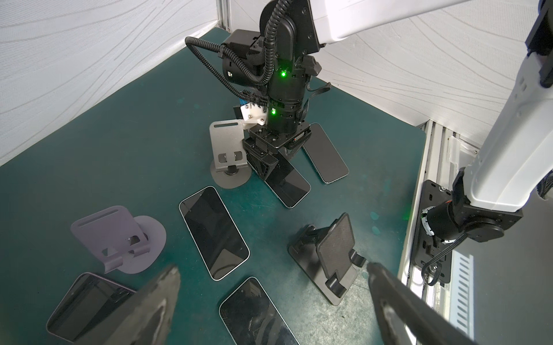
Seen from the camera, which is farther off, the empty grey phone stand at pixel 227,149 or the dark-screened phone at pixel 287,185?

the dark-screened phone

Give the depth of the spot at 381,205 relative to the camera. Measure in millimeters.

417mm

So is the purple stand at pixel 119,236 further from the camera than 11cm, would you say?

yes

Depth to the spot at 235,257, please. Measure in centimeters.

33.4cm

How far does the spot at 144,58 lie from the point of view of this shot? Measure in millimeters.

505mm

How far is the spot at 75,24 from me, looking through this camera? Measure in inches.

14.4in

